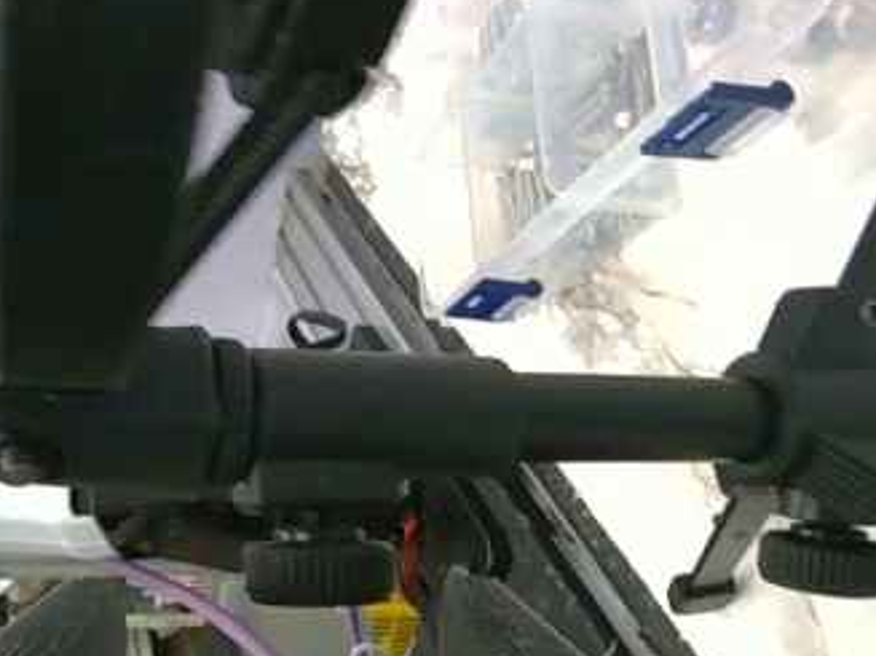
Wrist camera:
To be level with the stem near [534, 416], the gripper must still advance 0.025 metres.
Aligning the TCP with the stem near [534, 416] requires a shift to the right.
